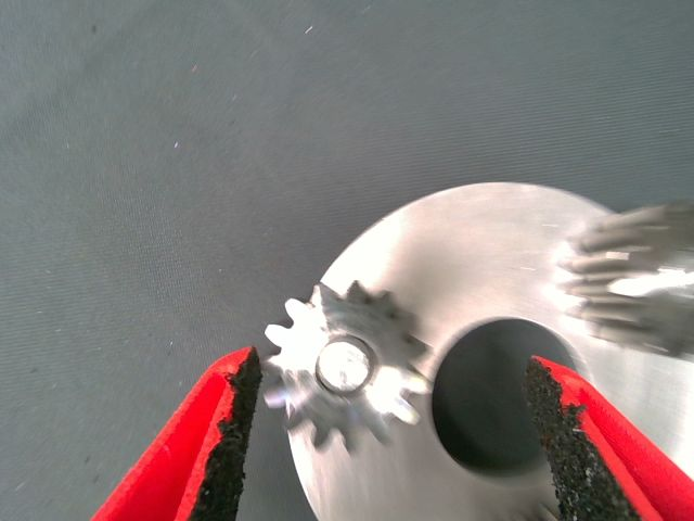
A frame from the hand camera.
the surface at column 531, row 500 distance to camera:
12.5cm.
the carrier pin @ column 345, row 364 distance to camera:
9.7cm.
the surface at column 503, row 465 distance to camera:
13.1cm.
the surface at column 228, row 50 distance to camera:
13.7cm.
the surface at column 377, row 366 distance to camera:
9.7cm.
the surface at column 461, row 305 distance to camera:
12.7cm.
